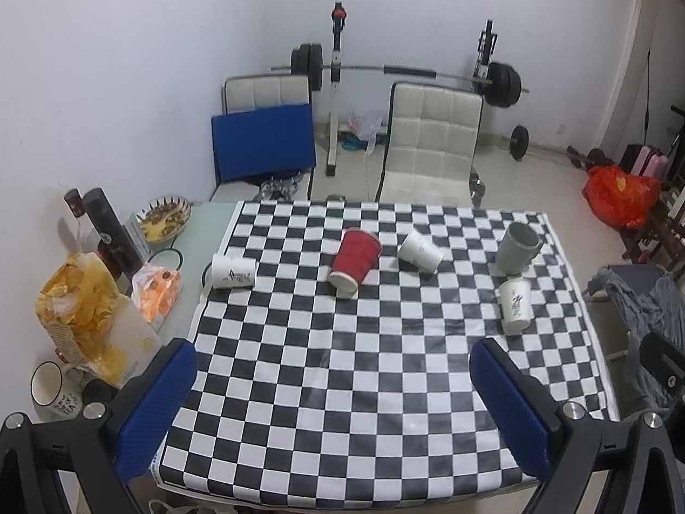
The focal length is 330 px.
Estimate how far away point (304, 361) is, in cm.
57.1
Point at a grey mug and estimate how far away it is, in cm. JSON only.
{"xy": [520, 245], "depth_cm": 64.2}
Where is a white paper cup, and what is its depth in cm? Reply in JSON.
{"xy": [517, 311], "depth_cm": 57.7}
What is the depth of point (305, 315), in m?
0.640
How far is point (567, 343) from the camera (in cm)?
57.1
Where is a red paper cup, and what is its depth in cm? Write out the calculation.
Pixel: (358, 255)
Edges: (341, 297), (366, 231)
Apparent size = √((366 - 341)² + (297 - 231)²) = 71 px
True size ≈ 14.5 cm
Distance from the camera = focal length × true size / apparent size = 330 × 14.5 / 71 = 67.4 cm
